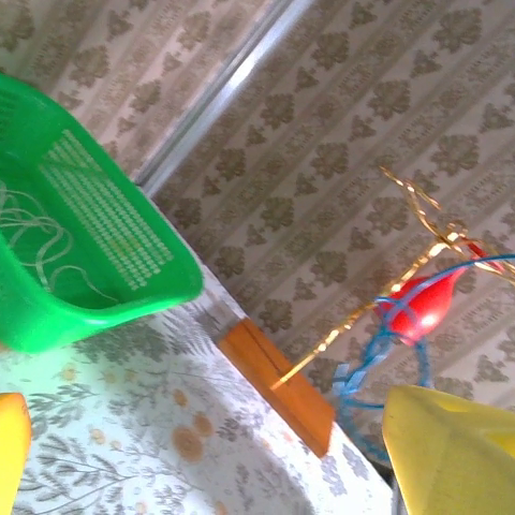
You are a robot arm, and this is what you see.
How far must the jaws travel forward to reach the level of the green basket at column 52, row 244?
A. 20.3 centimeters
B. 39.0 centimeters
B. 39.0 centimeters
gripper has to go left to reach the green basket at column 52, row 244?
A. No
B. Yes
B. Yes
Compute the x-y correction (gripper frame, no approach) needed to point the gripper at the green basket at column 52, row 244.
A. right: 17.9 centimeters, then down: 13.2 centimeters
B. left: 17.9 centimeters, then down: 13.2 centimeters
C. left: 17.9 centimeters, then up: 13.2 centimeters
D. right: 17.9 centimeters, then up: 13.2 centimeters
B. left: 17.9 centimeters, then down: 13.2 centimeters
